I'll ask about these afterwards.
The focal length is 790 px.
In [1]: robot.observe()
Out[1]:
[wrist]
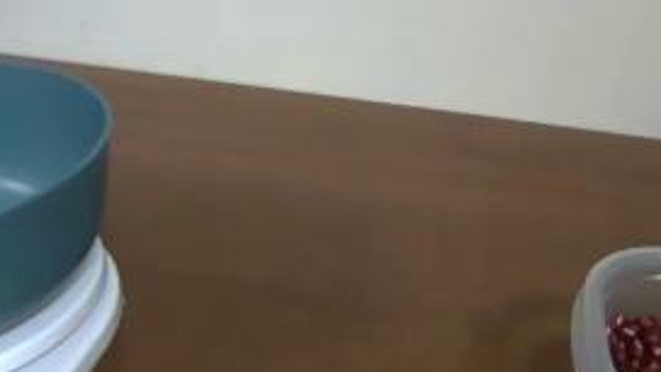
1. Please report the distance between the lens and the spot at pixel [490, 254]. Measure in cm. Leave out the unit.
44.8
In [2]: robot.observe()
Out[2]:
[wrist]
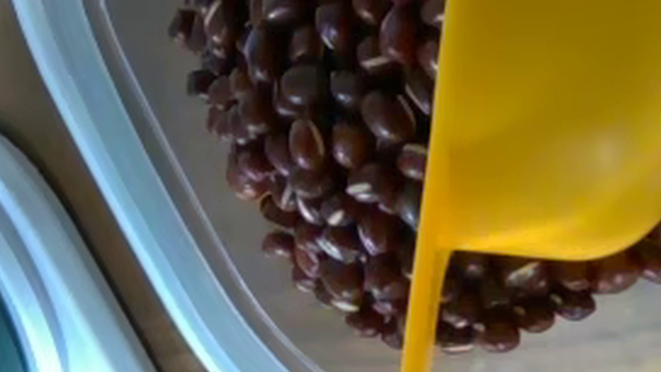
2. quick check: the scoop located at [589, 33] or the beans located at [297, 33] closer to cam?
scoop
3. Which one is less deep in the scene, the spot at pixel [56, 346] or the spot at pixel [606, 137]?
spot at pixel [606, 137]
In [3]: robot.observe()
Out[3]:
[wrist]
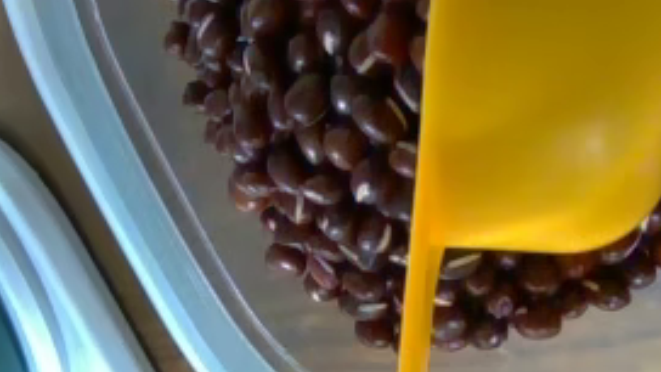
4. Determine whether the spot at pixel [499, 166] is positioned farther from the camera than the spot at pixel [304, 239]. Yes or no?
No
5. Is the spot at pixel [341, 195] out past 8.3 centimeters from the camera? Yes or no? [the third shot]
Yes
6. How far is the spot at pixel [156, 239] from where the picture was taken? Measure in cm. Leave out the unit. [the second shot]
13.4
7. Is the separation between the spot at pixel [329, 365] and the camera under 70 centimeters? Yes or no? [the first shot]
Yes
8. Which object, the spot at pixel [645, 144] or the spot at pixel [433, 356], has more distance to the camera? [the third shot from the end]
spot at pixel [645, 144]
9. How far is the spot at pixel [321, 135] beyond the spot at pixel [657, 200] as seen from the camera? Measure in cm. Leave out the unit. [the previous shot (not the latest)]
3.1
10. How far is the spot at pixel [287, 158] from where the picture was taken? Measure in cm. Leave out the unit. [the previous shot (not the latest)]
12.3
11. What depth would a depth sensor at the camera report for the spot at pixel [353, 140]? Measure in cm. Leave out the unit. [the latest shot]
11.5
